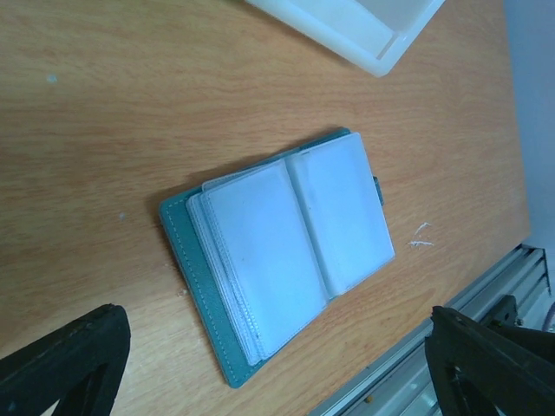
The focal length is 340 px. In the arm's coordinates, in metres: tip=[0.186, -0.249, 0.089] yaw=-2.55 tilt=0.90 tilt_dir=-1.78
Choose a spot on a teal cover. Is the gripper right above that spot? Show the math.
Teal cover: pixel (238, 372)
Going straight down, the gripper lands at: (159, 293)
Gap right in the image ≈ 0.041 m
Gap up in the image ≈ -0.042 m
Image right, in the arm's axes = (cos(yaw), sin(yaw)) = (cos(-2.55), sin(-2.55)) = (-0.830, -0.558)
Image up, in the arm's axes = (-sin(yaw), cos(yaw)) = (0.558, -0.830)
Move = gap right × image right + gap up × image up = 0.041 × (-0.830, -0.558) + (-0.042) × (0.558, -0.830) = (-0.057, 0.012) m
Target = tip + move = (0.186, -0.249) + (-0.057, 0.012) = (0.129, -0.237) m
Length of the move = √((-0.057)² + 0.012²) = 0.058 m
Lined up (within 0.02 m)? 0.058 ≥ 0.02, so no
